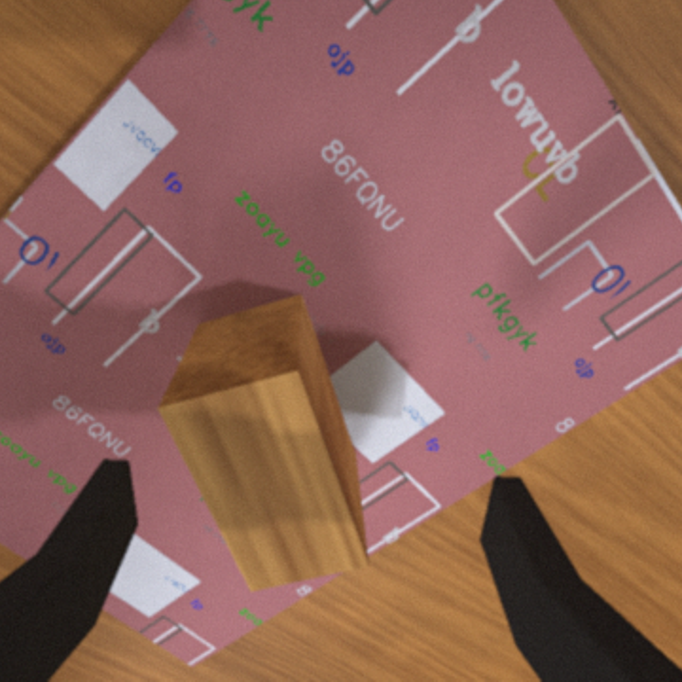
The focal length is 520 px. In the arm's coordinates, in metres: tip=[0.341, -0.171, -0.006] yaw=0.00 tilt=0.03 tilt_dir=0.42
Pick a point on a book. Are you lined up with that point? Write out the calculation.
Book: pixel (341, 194)
Spot straight below the gripper: (309, 496)
Gap right in the picture: about 0.006 m
Gap up in the picture: about 0.060 m
Picture right, in the arm's axes = (cos(yaw), sin(yaw)) = (cos(0.00), sin(0.00)) = (1.000, 0.000)
Picture up, in the arm's axes = (-sin(yaw), cos(yaw)) = (0.000, 1.000)
Move = gap right * picture right + gap up * picture up = 0.006 * (1.000, 0.000) + 0.060 * (0.000, 1.000) = (0.006, 0.060) m
New position = tip + move = (0.341, -0.171) + (0.006, 0.060) = (0.347, -0.111) m
Distance to move = sqrt(0.006^2 + 0.060^2) = 0.060 m
Lined up (within 0.02 m)? 0.060 >= 0.02, so no
